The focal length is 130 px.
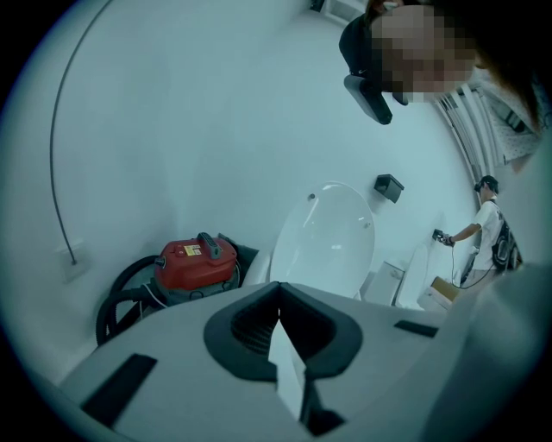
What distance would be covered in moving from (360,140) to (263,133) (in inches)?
23.25

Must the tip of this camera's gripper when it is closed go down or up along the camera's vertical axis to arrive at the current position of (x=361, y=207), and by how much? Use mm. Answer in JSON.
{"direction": "up", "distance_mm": 97}

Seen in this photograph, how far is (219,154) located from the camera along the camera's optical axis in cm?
63.2

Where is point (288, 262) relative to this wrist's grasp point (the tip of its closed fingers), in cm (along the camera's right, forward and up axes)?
(2.2, 26.1, -7.1)

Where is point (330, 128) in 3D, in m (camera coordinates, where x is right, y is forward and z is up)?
(0.305, 0.637, 0.533)

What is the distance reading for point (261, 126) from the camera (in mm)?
615

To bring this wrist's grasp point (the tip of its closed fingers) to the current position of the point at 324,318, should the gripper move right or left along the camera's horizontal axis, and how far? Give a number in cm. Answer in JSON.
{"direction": "right", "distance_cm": 1.7}

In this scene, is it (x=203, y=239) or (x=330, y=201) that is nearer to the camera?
(x=330, y=201)

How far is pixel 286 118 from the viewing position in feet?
2.013

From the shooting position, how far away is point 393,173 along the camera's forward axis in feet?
2.350

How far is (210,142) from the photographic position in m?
0.610

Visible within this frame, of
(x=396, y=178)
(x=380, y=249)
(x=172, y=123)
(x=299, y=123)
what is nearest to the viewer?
(x=172, y=123)

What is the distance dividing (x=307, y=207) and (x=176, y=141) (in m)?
0.613

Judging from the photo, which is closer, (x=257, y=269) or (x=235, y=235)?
(x=257, y=269)

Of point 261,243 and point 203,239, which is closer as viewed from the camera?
point 203,239

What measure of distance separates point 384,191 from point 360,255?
52.9 centimetres

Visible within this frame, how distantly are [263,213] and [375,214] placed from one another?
0.746m

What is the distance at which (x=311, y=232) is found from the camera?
0.391 meters

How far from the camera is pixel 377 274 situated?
72.8 centimetres

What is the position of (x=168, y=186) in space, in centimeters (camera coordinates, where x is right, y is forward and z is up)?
(-50.2, 48.4, 15.4)

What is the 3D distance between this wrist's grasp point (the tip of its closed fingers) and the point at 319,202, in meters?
0.328

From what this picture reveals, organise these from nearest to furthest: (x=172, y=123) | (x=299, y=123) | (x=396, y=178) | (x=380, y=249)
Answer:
(x=172, y=123)
(x=299, y=123)
(x=396, y=178)
(x=380, y=249)

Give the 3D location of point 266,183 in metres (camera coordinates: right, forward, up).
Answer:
(-0.061, 0.683, 0.195)

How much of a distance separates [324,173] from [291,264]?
0.553 meters

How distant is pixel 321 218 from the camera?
399 mm

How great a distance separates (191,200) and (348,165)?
0.946 meters

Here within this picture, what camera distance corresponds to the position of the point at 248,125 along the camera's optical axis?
1.995ft
